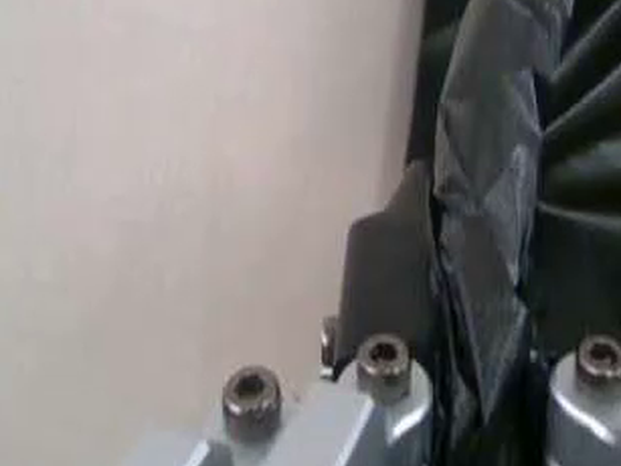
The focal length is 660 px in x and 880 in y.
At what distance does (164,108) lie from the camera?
1.242 feet

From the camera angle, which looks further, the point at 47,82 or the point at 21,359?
the point at 21,359

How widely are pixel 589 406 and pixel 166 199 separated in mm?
341

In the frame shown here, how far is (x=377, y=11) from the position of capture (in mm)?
368

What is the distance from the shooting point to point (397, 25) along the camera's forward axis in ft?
1.221

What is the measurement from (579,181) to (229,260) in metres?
0.310

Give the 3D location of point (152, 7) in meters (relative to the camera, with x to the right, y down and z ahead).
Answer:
(-0.081, -0.089, 0.355)

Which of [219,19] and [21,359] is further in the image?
[21,359]

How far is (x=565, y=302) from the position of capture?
0.105 meters

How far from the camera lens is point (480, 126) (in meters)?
0.107

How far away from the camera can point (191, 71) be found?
37.1 cm

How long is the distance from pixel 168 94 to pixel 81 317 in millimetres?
126

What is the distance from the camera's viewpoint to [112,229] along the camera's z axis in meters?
0.406

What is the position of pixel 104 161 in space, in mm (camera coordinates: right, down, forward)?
(-115, -31, 388)

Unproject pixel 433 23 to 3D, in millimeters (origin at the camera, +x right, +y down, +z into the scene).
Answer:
(62, -77, 315)

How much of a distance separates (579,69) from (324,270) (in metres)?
0.311

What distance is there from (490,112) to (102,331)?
369 millimetres

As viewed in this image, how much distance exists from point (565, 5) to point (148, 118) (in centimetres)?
29.7

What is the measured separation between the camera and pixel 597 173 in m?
0.133

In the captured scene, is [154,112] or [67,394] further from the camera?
[67,394]

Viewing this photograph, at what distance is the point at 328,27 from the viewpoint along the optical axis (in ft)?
1.210
